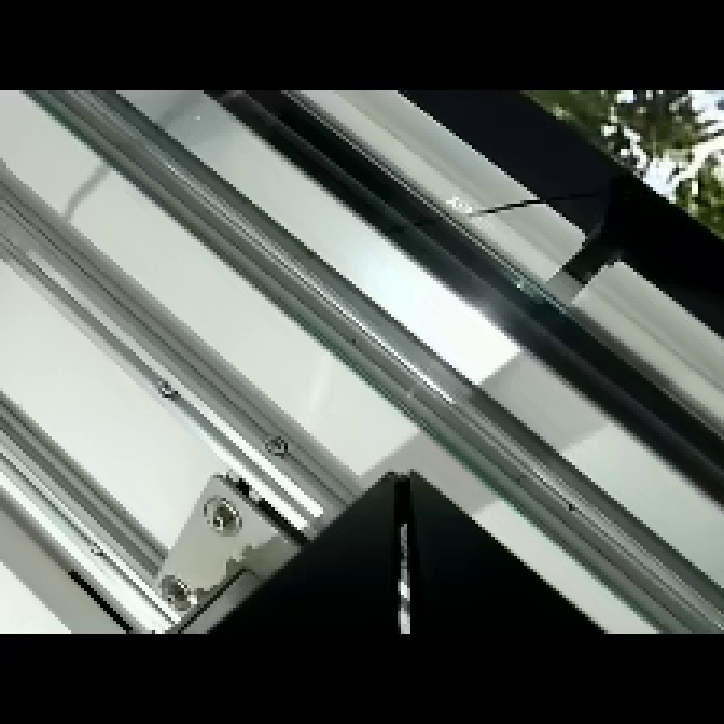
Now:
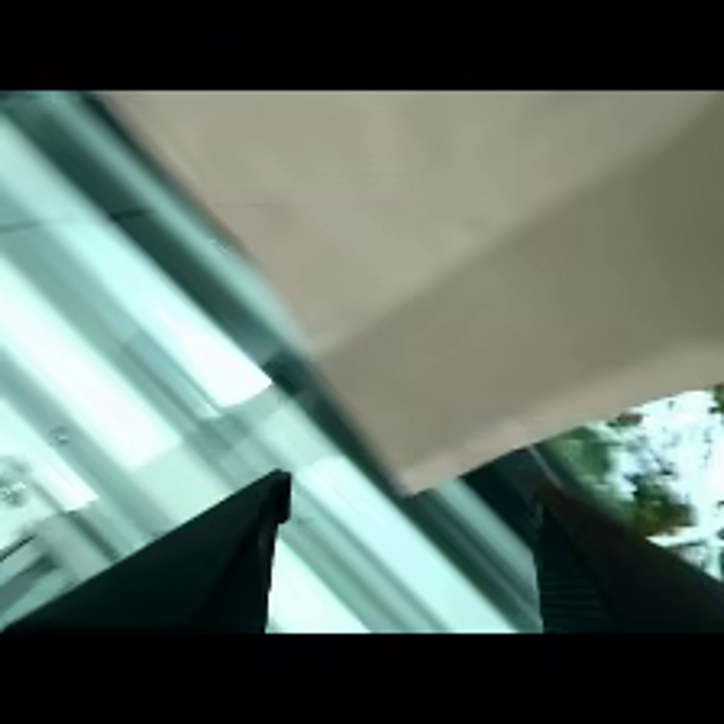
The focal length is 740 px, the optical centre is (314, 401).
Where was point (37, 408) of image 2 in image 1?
[250, 419]
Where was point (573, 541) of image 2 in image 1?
on the gripper
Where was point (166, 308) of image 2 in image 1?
[399, 285]
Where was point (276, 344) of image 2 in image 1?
[530, 305]
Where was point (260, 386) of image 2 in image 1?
[510, 356]
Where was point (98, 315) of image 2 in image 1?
[321, 304]
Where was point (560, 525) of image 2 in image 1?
on the gripper
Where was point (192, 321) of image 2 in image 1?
[430, 294]
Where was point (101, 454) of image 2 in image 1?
[323, 460]
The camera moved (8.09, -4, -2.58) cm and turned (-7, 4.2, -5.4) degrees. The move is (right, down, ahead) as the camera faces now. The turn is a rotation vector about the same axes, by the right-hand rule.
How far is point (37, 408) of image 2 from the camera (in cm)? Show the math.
In image 1: (250, 419)
Lens distortion: small
Corrected for the turn = (250, 419) rotated by (7, -4.2, 5.4) degrees = (197, 319)
Disparity in x = 197 − 37 = 160 px
Pixels from centre = 197 − 314 = -117 px
Depth = (focal length × move right − pixels from centre × move ahead) / disparity = (740 × 8.09 − (-117) × (-2.58)) / 160 = (5986.6 − 301.86) / 160 = 5684.74 / 160 = 35.5 cm
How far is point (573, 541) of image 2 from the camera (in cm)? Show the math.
In image 1: it moves with the camera, so can't triangulate
Depth by eye ≈ 13.1 cm
